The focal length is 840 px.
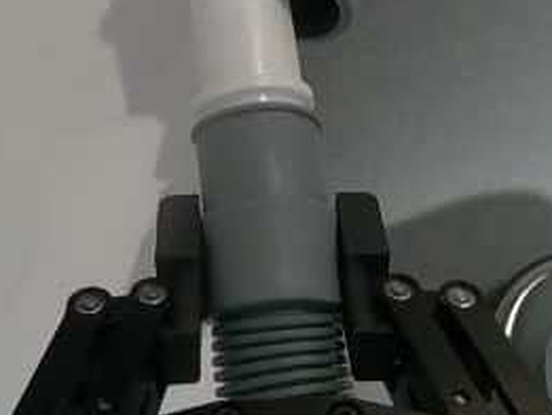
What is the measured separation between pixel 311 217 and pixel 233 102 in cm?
2.9

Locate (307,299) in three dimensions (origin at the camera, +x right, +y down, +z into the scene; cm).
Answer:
(0.6, 1.7, 16.3)

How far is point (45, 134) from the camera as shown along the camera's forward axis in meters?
0.273

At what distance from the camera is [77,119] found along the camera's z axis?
27.5 cm

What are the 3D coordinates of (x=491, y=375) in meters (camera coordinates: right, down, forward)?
(0.037, 0.028, 0.147)

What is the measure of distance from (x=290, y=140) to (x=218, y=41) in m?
0.028

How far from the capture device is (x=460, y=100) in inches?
44.18

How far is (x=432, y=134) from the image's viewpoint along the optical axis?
1.107 m

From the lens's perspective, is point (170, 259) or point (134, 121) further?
point (134, 121)

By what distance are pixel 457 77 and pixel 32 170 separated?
0.939 meters

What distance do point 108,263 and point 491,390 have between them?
146 mm

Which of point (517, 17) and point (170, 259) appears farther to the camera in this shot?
point (517, 17)

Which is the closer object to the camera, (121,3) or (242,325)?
(242,325)

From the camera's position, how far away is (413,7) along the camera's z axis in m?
1.168

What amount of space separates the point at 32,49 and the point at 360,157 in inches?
32.94

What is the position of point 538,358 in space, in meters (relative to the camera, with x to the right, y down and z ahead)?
(0.265, 0.152, 0.872)

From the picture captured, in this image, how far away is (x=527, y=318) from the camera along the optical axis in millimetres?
914

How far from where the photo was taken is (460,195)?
42.54 inches

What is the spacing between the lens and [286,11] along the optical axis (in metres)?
0.188

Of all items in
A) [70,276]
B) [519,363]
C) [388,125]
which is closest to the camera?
[519,363]

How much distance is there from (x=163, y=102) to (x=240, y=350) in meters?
0.135

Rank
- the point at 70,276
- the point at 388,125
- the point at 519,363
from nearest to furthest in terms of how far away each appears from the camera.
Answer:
the point at 519,363, the point at 70,276, the point at 388,125

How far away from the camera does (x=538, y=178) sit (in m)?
1.087
